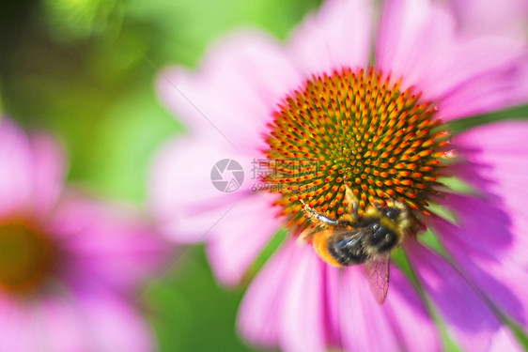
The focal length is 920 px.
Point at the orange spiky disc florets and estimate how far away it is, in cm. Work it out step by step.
Location: (353, 145)
Edge pixels: (267, 157), (447, 134)
Size in the image = √((447 - 267)² + (157 - 134)²) = 181 px
Real size ≈ 3.2 cm
Depth = focal length × real size / size in the image = 920 × 3.2 / 181 = 16.3 cm
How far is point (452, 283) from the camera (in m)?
0.16
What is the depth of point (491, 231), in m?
0.16
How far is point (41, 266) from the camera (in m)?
0.23
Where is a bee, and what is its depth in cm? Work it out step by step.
Location: (362, 239)
Edge pixels: (308, 230), (396, 246)
Size in the image = √((396 - 308)² + (246 - 230)²) = 89 px
Real size ≈ 1.5 cm
Depth = focal length × real size / size in the image = 920 × 1.5 / 89 = 15.5 cm
